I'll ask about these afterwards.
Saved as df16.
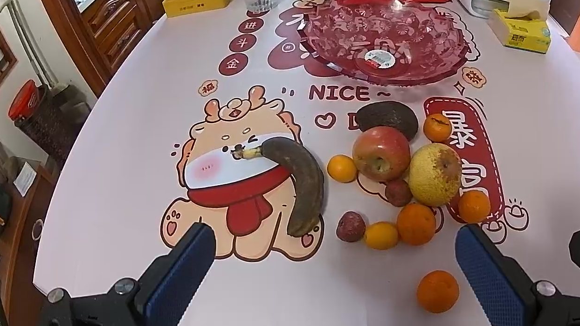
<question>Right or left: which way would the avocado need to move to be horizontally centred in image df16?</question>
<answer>Left.</answer>
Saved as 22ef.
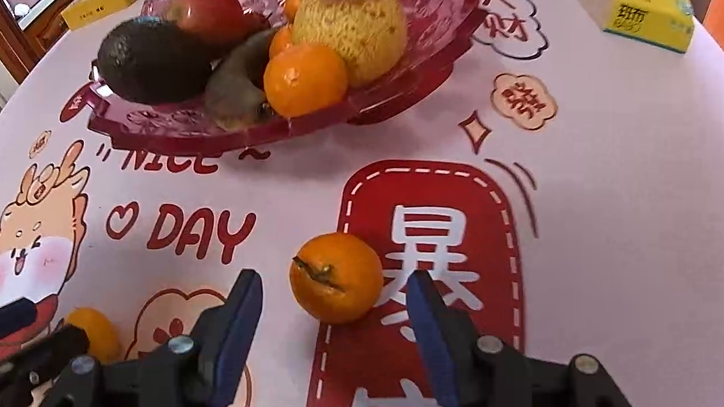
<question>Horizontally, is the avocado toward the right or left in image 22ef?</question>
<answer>Left.</answer>
